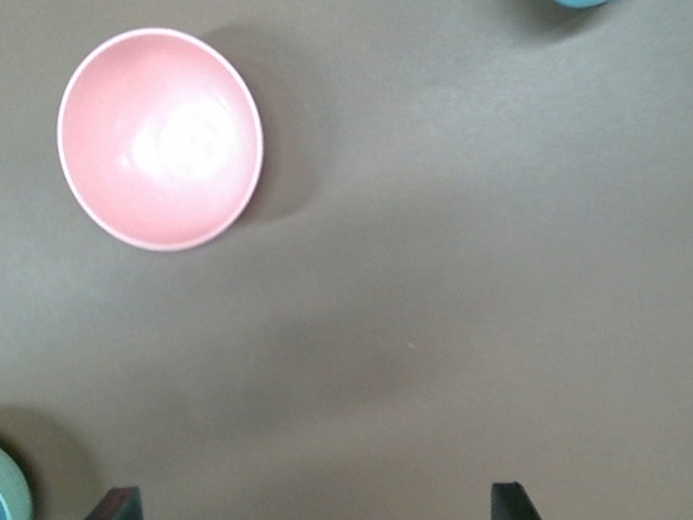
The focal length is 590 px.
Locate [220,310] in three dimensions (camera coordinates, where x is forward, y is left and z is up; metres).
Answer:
(0.447, 0.095, -0.038)

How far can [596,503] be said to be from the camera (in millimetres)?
429

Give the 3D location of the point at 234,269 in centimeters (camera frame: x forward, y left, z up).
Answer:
(44.0, 8.3, -0.7)

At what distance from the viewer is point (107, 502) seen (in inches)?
5.39

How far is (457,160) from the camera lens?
0.402 metres

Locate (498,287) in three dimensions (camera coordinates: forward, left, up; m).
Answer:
(0.412, -0.107, -0.019)

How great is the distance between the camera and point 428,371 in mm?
430

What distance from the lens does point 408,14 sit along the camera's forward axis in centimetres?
39.2

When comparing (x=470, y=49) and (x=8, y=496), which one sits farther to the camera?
(x=8, y=496)

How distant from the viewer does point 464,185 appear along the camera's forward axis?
0.404 m

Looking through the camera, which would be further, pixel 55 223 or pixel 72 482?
pixel 72 482

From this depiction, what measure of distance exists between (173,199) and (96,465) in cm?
23.7

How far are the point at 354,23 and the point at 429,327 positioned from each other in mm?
215

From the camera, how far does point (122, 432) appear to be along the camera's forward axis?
1.568 feet

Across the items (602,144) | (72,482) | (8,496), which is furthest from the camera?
(72,482)

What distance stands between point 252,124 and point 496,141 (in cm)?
16.3

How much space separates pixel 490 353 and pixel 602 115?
0.584 ft

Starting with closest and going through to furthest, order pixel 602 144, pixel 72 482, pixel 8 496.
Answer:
pixel 602 144, pixel 8 496, pixel 72 482

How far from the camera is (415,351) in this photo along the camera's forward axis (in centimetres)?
42.9

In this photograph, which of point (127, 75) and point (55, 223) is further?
point (55, 223)

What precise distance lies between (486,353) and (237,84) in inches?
9.92

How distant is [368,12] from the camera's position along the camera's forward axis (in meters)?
0.396

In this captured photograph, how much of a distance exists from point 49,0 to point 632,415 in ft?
1.676
